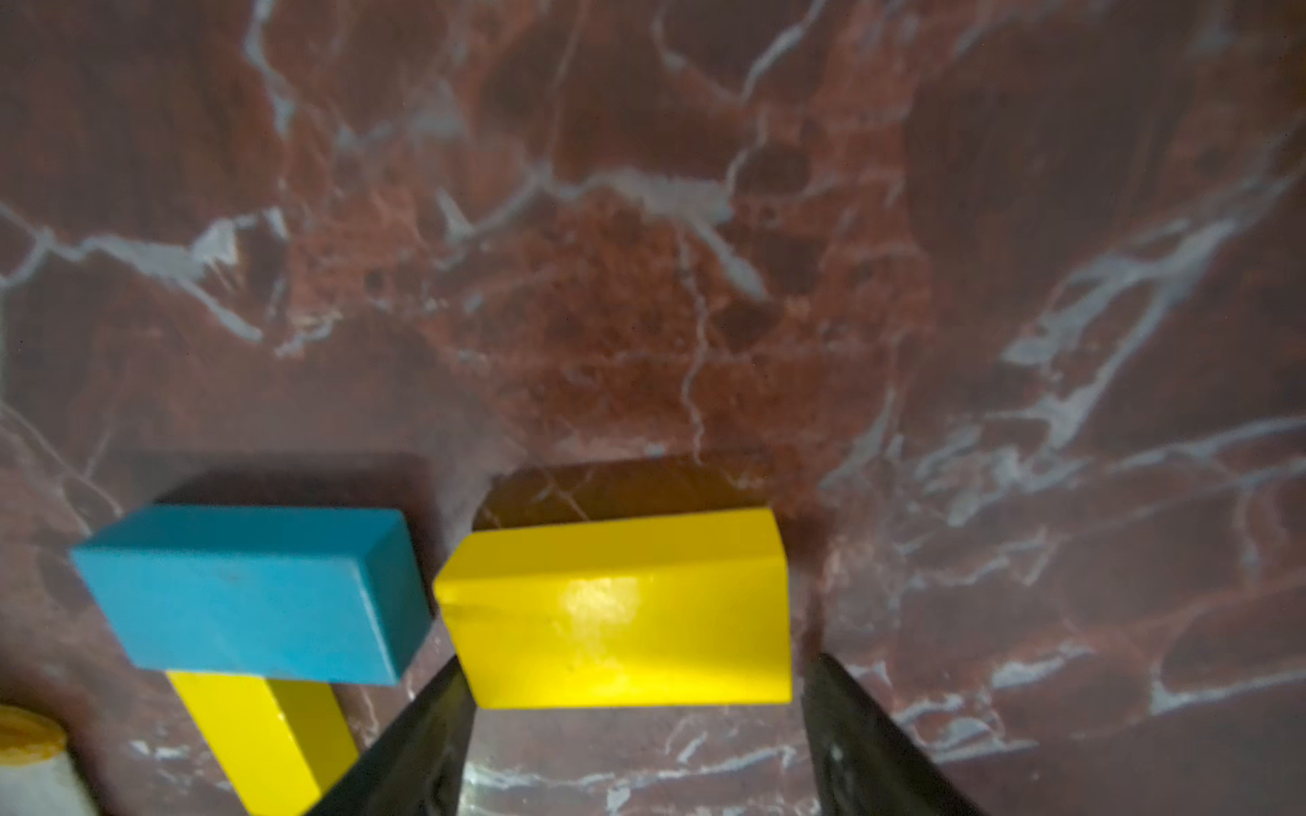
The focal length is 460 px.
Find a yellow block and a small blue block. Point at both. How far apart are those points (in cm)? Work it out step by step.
Yellow block: at (641, 610), depth ≈ 7.5 cm
Small blue block: at (288, 593), depth ≈ 8.4 cm
Difference in the image plane ≈ 6.4 cm
Depth difference = 8.4 - 7.5 = 0.9 cm
Distance = √(difference in the image plane² + depth difference²) = √(6.4² + 0.9²) = 6.5 cm
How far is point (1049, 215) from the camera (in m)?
0.064
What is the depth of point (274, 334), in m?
0.082
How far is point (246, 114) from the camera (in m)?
0.069
